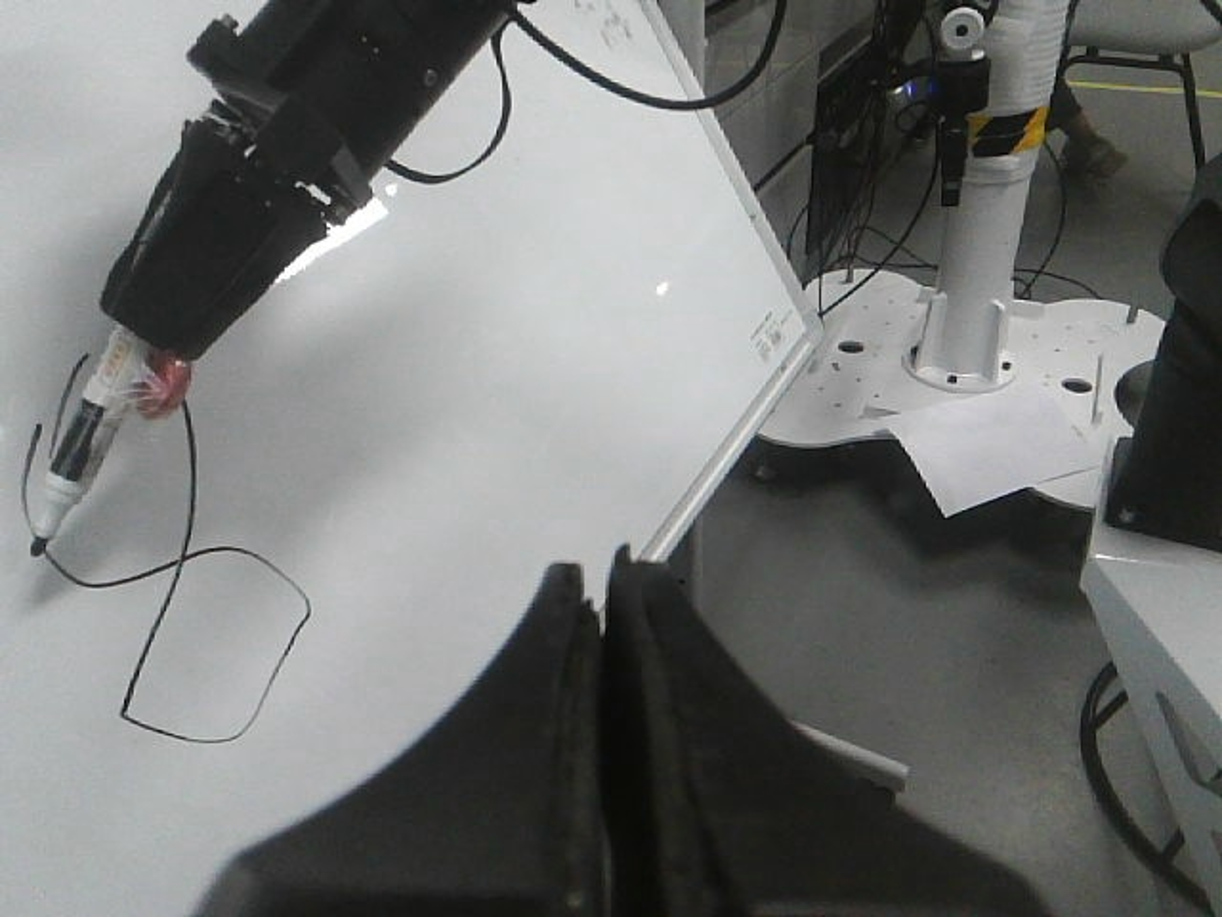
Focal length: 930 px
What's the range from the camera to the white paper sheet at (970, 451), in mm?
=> Approximately 1879 mm.
